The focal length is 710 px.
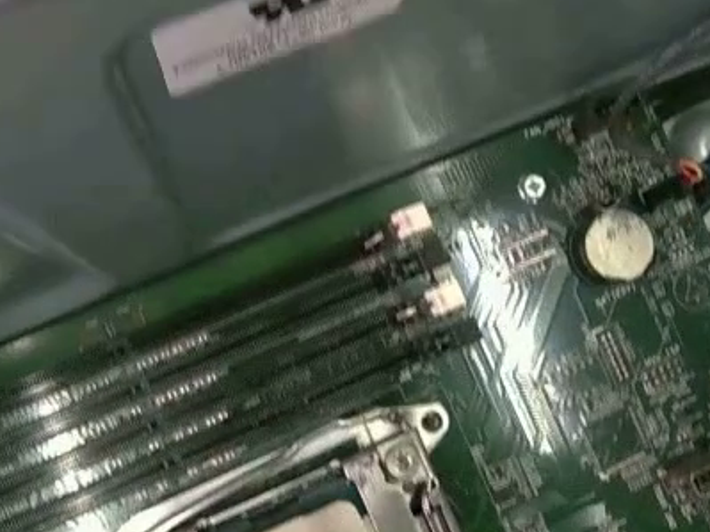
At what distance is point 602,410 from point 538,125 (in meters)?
0.082

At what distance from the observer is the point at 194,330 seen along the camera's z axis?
0.593ft

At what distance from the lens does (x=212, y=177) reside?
4.95 inches

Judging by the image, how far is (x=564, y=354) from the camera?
196mm

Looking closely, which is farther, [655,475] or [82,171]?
[655,475]

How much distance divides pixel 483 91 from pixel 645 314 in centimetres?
8.9

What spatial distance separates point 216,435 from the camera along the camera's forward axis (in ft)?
0.585

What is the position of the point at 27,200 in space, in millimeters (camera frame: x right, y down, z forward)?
(-47, -9, 99)

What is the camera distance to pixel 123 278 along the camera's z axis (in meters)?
0.172

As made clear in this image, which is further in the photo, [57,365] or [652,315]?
[652,315]

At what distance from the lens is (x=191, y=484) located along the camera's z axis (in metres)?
0.176

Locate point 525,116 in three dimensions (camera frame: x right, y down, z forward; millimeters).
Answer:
(46, -40, 199)

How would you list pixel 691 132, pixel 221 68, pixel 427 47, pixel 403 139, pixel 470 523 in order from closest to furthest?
pixel 221 68 < pixel 427 47 < pixel 403 139 < pixel 470 523 < pixel 691 132

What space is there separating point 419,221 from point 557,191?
5.0 cm

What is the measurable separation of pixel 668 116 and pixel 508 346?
0.309 ft

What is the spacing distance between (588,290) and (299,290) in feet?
0.266

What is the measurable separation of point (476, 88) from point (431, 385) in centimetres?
8.0

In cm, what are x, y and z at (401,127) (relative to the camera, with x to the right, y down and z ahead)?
(1.0, -2.9, 15.3)

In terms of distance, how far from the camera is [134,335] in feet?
0.587

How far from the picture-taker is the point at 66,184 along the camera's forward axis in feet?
0.324

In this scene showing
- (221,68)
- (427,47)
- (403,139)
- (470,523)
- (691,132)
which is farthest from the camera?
(691,132)

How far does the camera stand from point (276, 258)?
187 millimetres

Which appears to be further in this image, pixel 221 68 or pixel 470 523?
pixel 470 523
